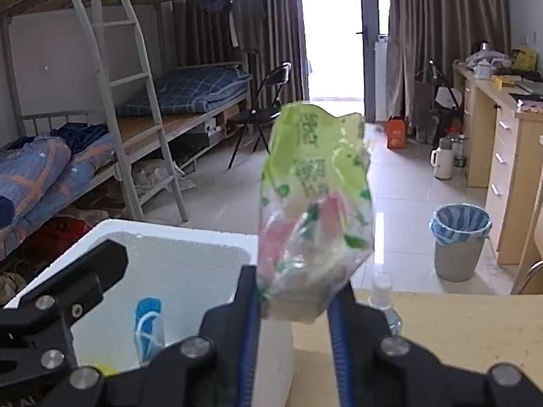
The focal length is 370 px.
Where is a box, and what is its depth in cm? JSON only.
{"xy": [147, 229], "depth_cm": 29.6}
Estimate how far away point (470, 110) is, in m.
2.211
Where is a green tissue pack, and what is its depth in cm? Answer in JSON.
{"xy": [314, 204], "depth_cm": 10.9}
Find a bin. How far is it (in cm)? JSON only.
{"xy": [459, 241], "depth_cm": 137.4}
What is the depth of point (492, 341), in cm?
33.6
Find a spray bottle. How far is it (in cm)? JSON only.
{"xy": [381, 292], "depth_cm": 27.0}
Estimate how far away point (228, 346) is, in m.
0.080
